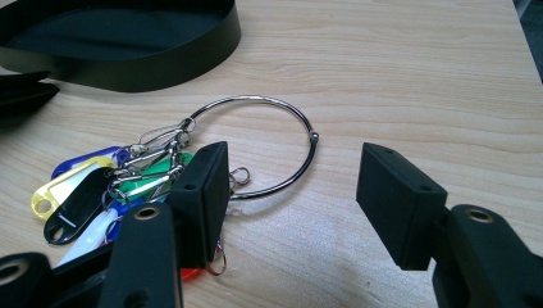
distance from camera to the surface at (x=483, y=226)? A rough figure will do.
6 centimeters

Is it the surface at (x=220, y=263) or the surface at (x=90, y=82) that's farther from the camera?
the surface at (x=90, y=82)

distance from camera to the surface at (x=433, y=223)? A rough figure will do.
7 centimeters

